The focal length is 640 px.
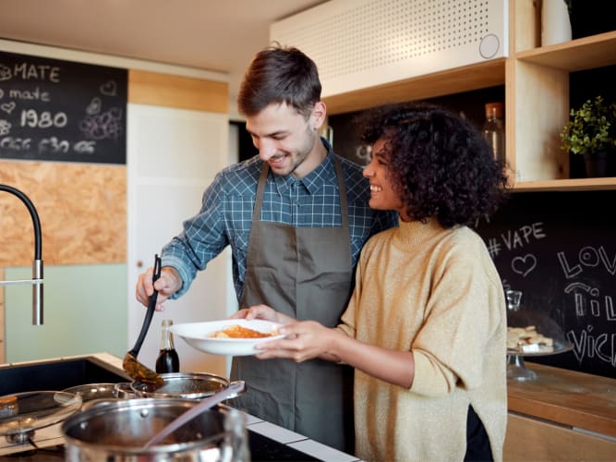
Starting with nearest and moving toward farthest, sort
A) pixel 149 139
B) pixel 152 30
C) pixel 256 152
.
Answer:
pixel 152 30, pixel 149 139, pixel 256 152

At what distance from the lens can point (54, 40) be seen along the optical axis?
141 inches

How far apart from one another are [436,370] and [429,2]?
160 cm

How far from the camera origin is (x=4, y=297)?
357cm

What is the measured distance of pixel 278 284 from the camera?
1.83 metres

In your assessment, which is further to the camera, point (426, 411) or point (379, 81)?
point (379, 81)

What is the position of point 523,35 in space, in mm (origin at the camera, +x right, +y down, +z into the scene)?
(722, -655, 2164)

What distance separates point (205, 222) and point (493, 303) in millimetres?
905

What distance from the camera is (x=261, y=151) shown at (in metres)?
1.72

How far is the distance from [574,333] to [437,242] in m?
1.21

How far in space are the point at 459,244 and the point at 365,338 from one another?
35 cm

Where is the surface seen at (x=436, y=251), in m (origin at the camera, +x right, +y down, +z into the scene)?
(0.29, 0.05, 1.43)

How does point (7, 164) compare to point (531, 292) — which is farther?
point (7, 164)

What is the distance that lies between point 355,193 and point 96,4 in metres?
1.79

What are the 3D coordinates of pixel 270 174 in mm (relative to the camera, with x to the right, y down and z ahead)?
(-112, -168, 1901)

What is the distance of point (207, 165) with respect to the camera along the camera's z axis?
4.37 m

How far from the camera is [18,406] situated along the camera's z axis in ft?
4.50

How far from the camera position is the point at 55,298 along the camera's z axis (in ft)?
12.3

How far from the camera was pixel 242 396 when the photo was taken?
1.85m

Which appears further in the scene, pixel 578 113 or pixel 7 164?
pixel 7 164

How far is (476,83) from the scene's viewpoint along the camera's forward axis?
8.43 feet

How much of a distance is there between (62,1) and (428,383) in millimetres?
2499

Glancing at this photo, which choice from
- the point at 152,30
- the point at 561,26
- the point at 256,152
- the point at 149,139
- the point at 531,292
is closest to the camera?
the point at 561,26
